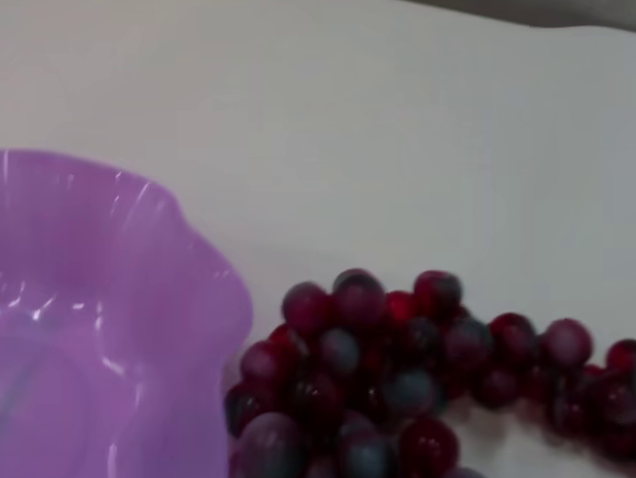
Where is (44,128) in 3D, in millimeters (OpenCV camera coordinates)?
(-163, -66, 402)

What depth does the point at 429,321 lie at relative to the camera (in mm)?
250

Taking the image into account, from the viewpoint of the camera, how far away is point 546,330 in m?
0.26

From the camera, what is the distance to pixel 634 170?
0.39 meters

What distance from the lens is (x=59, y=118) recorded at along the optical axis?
1.344 feet

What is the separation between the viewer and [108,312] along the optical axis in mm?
294

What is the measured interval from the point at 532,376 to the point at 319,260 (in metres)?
0.12

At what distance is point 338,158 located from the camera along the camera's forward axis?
389 millimetres

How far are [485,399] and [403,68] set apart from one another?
0.27 metres

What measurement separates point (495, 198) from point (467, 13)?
8.55 inches

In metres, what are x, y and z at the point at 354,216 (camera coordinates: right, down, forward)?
(0.020, -0.012, 0.354)

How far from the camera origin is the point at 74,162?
11.45 inches

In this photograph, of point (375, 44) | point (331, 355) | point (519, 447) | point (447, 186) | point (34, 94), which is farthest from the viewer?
point (375, 44)

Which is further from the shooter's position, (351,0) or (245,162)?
(351,0)

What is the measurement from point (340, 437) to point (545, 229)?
7.52 inches

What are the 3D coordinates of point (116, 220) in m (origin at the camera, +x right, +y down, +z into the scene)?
(-0.086, -0.008, 0.287)

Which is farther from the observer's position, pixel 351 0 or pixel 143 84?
pixel 351 0

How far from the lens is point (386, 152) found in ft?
1.30

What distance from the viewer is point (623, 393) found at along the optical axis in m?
0.24

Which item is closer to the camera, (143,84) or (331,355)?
(331,355)

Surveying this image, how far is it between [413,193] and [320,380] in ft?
0.56

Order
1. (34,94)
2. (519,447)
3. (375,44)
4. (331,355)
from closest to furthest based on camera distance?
(331,355) → (519,447) → (34,94) → (375,44)

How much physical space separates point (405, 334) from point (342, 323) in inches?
0.94
